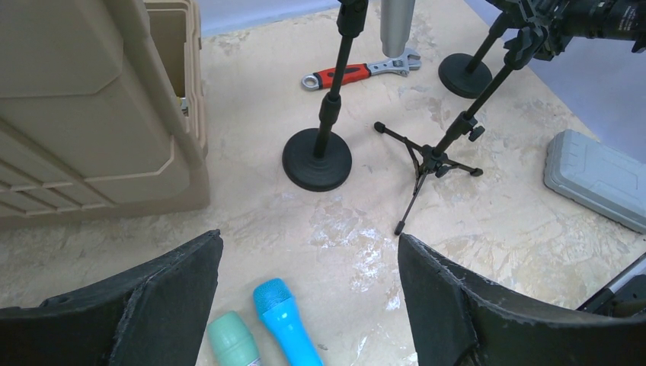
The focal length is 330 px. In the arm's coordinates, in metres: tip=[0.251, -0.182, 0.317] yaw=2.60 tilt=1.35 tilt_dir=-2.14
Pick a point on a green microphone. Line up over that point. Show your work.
Green microphone: pixel (231, 341)
Going straight down, the gripper lands at: (288, 316)
Gap right in the image ≈ -0.060 m
Gap up in the image ≈ -0.026 m
Image right, in the arm's axes = (cos(yaw), sin(yaw)) = (cos(2.60), sin(2.60)) = (-0.857, 0.516)
Image up, in the arm's axes = (-sin(yaw), cos(yaw)) = (-0.516, -0.857)
Move = gap right * image right + gap up * image up = -0.060 * (-0.857, 0.516) + (-0.026) * (-0.516, -0.857) = (0.065, -0.009) m
Target = tip + move = (0.251, -0.182) + (0.065, -0.009) = (0.316, -0.191) m
Distance to move = sqrt(0.065^2 + (-0.009)^2) = 0.066 m
Lined up to begin with (within 0.02 m)? 0.066 >= 0.02, so no
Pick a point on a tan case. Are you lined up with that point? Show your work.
Tan case: pixel (103, 146)
Going straight down, the gripper lands at: (288, 316)
Gap right in the image ≈ -0.113 m
Gap up in the image ≈ 0.054 m
Image right, in the arm's axes = (cos(yaw), sin(yaw)) = (cos(2.60), sin(2.60)) = (-0.857, 0.516)
Image up, in the arm's axes = (-sin(yaw), cos(yaw)) = (-0.516, -0.857)
Move = gap right * image right + gap up * image up = -0.113 * (-0.857, 0.516) + 0.054 * (-0.516, -0.857) = (0.069, -0.105) m
Target = tip + move = (0.251, -0.182) + (0.069, -0.105) = (0.320, -0.287) m
Distance to move = sqrt(0.069^2 + (-0.105)^2) = 0.126 m
Lined up (within 0.02 m)? 0.126 >= 0.02, so no
